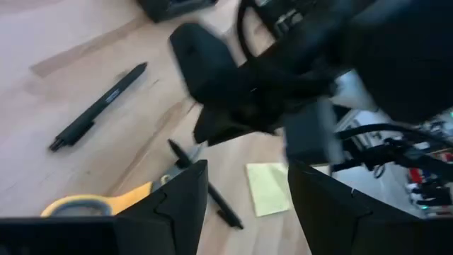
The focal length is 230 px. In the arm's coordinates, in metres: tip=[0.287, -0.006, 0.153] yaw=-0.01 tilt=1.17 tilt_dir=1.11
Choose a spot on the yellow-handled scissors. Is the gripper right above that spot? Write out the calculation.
Yellow-handled scissors: pixel (109, 205)
Spot straight below the gripper: (115, 224)
Offset right in the image ≈ -0.010 m
Offset up in the image ≈ 0.012 m
Image right, in the arm's axes = (cos(yaw), sin(yaw)) = (cos(-0.01), sin(-0.01)) = (1.000, -0.010)
Image up, in the arm's axes = (-sin(yaw), cos(yaw)) = (0.010, 1.000)
Move = offset right × image right + offset up × image up = -0.010 × (1.000, -0.010) + 0.012 × (0.010, 1.000) = (-0.010, 0.012) m
Target = tip + move = (0.287, -0.006) + (-0.010, 0.012) = (0.277, 0.006) m
Distance to move = √((-0.010)² + 0.012²) = 0.016 m
Lined up (within 0.02 m)? 0.016 < 0.02, so yes
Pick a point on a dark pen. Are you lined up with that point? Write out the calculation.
Dark pen: pixel (73, 133)
Spot straight below the gripper: (115, 224)
Offset right in the image ≈ -0.058 m
Offset up in the image ≈ 0.060 m
Image right, in the arm's axes = (cos(yaw), sin(yaw)) = (cos(-0.01), sin(-0.01)) = (1.000, -0.010)
Image up, in the arm's axes = (-sin(yaw), cos(yaw)) = (0.010, 1.000)
Move = offset right × image right + offset up × image up = -0.058 × (1.000, -0.010) + 0.060 × (0.010, 1.000) = (-0.057, 0.061) m
Target = tip + move = (0.287, -0.006) + (-0.057, 0.061) = (0.230, 0.055) m
Distance to move = √((-0.057)² + 0.061²) = 0.083 m
Lined up (within 0.02 m)? 0.083 ≥ 0.02, so no
